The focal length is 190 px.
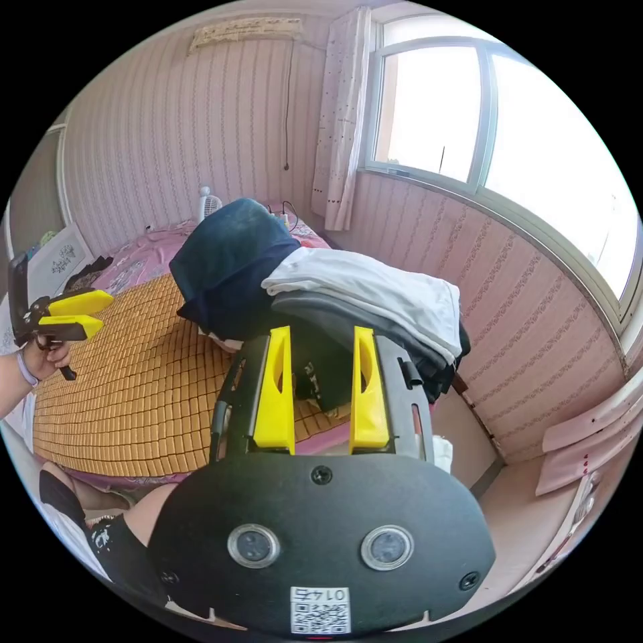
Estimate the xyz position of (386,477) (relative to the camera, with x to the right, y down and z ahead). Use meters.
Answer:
(0.018, 0.042, 0.042)

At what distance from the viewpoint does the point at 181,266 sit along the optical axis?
0.308m

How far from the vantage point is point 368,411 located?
0.067 metres

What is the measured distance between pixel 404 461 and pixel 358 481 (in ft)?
0.051

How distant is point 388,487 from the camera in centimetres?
3.9

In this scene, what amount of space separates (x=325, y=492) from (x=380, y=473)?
0.053 ft

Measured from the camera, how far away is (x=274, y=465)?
0.046 meters

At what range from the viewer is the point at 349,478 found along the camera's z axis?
42 mm

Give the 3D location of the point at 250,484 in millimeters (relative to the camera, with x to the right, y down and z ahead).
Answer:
(-20, 44, 40)

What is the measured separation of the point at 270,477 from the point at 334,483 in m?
0.018

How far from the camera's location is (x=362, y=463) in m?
0.046

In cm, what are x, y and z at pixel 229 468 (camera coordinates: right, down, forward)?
(-2.8, 4.3, 4.4)

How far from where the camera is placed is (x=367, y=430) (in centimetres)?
6.1

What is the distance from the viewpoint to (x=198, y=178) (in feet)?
3.669

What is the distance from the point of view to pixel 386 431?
6.0 cm
